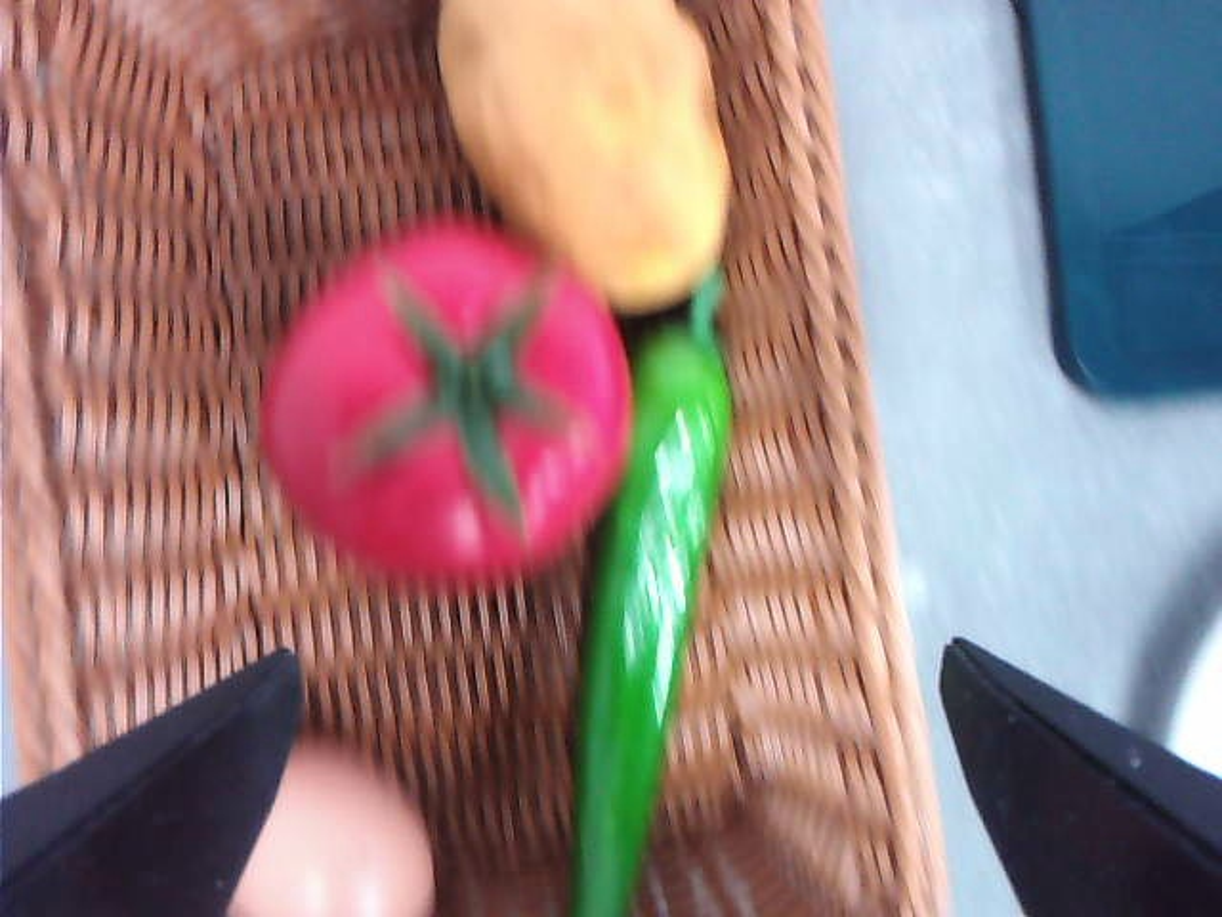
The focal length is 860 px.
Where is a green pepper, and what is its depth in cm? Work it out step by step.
Pixel: (650, 574)
Edges: (593, 584), (696, 603)
Size in pixels = sqrt((696 - 593)^2 + (603 - 584)^2) = 105 px
Physical size ≈ 2.8 cm
Depth = focal length * physical size / size in pixels = 860 * 2.8 / 105 = 22.9 cm
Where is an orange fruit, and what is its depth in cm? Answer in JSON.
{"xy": [583, 136], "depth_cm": 19.8}
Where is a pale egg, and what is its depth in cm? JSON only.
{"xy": [335, 841], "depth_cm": 20.6}
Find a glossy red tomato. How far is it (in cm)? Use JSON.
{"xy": [449, 396], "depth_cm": 18.1}
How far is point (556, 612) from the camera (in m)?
0.25
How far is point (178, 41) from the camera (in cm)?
23.3
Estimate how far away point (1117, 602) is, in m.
0.27
